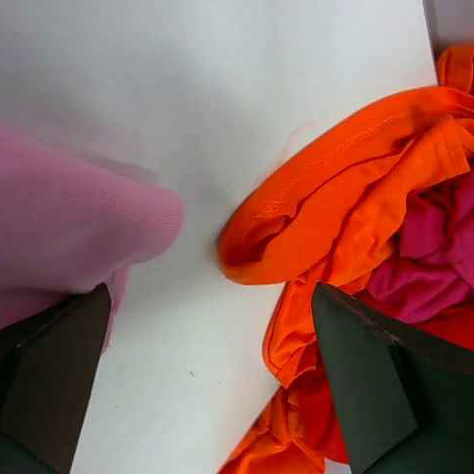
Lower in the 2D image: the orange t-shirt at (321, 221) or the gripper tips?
the gripper tips
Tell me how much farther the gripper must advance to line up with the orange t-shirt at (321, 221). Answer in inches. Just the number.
2.9
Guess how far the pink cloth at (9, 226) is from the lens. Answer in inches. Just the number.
4.0
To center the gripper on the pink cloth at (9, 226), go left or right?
left
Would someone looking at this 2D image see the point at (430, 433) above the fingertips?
no
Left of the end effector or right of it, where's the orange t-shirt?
right
